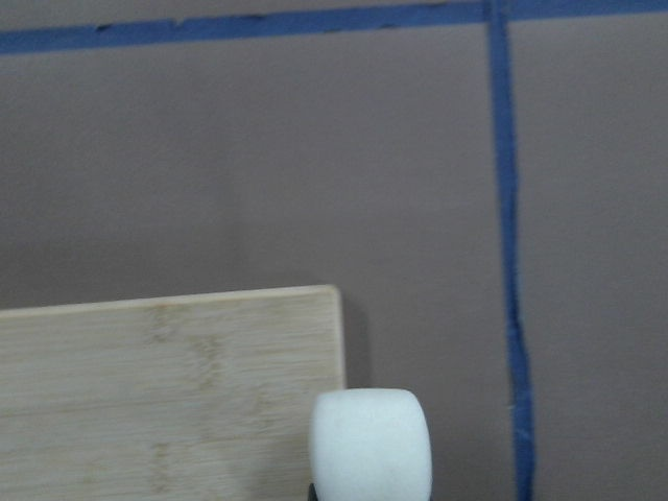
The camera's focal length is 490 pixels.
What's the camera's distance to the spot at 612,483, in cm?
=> Around 21.3 cm
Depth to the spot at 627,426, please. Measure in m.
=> Around 0.213 m
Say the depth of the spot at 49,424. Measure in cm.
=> Around 18.0 cm
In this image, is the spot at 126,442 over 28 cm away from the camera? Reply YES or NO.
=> NO
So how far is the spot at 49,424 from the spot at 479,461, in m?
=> Around 0.174 m
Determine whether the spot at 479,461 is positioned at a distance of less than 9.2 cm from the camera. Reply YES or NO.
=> NO
